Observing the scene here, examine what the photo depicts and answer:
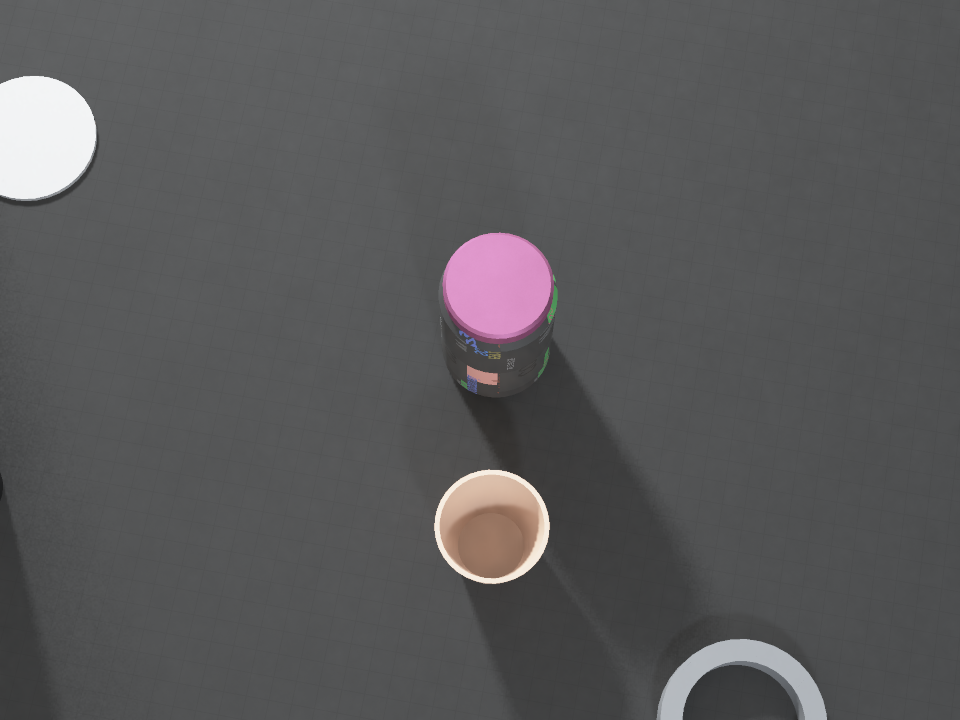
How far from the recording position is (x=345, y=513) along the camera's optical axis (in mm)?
1123

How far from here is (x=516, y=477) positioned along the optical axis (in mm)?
1053

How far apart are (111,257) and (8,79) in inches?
6.05

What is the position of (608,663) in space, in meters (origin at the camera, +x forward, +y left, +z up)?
(1.097, -0.082, -0.193)

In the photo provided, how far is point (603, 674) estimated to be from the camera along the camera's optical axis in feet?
3.593

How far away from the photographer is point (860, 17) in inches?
48.03

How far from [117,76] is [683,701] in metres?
0.576

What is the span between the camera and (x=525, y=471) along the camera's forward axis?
1131 mm

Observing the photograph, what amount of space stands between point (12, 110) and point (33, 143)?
0.030m

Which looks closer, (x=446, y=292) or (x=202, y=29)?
(x=446, y=292)

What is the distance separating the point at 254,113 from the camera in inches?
47.21

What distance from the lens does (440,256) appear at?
1.171 m

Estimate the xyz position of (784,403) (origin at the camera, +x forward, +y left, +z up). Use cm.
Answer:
(114.3, -20.2, -2.9)

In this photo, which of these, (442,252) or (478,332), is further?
(442,252)

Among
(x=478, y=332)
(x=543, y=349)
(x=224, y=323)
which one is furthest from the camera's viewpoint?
(x=224, y=323)

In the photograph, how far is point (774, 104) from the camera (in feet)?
3.943

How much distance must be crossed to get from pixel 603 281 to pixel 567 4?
0.208m
